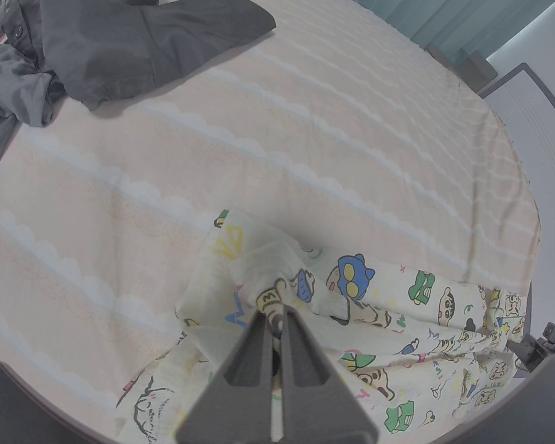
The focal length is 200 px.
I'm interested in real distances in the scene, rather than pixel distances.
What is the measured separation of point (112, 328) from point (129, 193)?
0.096 m

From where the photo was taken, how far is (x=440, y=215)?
0.243 metres

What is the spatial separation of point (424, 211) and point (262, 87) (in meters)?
0.254

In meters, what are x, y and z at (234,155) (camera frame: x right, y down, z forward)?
(-0.037, -0.056, 0.162)

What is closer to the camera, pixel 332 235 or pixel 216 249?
pixel 216 249

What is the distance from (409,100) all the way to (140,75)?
18.21 inches

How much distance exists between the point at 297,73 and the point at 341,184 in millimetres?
168

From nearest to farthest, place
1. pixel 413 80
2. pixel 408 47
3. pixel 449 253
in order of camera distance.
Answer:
pixel 449 253, pixel 413 80, pixel 408 47

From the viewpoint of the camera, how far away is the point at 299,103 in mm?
205

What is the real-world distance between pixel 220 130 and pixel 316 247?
0.436 ft

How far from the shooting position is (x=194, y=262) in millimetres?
134

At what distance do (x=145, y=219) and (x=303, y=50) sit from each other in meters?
0.323

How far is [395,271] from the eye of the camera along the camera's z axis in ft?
0.582

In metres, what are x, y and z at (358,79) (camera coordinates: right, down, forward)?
(0.137, -0.236, 0.273)

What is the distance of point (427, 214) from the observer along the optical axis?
229 millimetres

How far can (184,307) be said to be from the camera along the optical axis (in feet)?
0.371

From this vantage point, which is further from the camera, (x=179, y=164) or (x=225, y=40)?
(x=225, y=40)

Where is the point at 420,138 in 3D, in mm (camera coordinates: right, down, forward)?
(253, -142, 289)

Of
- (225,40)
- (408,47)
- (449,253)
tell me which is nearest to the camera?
(225,40)

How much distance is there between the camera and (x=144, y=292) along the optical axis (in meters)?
0.117

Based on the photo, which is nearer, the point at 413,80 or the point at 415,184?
the point at 415,184

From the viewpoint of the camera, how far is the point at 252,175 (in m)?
0.160

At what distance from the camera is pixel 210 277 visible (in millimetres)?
118
